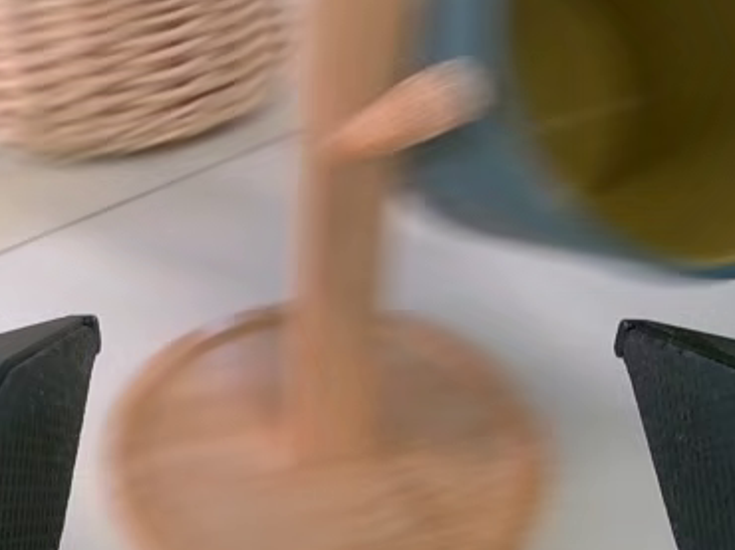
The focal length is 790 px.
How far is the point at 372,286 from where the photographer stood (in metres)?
0.196

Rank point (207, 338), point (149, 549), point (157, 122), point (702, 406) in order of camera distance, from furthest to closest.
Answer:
1. point (157, 122)
2. point (207, 338)
3. point (149, 549)
4. point (702, 406)

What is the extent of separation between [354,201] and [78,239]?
0.632ft

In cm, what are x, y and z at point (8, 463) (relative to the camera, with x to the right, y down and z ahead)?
(-3.3, 1.8, 7.0)

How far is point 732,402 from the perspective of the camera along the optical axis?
83 mm

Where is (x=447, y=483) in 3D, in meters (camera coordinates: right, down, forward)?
(0.023, 0.060, 0.228)

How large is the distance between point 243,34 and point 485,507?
0.274 m

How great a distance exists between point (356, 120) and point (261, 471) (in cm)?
11.2

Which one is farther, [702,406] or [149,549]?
[149,549]

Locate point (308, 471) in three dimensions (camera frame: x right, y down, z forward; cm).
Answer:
(-1.7, 5.7, 22.6)

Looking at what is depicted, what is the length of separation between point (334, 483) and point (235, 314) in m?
0.093

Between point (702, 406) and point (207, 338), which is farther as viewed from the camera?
point (207, 338)

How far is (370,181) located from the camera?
174mm

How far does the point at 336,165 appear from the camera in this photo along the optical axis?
0.552 feet

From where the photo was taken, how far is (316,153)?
16.7 centimetres

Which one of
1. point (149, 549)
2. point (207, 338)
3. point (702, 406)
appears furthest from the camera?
point (207, 338)

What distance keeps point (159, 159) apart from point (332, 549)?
241 millimetres

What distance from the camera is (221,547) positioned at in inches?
8.09

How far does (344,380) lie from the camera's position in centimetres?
21.0

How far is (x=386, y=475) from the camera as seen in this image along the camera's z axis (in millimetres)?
229

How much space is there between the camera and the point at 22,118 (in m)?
0.365

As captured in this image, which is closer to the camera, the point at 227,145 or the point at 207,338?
the point at 207,338
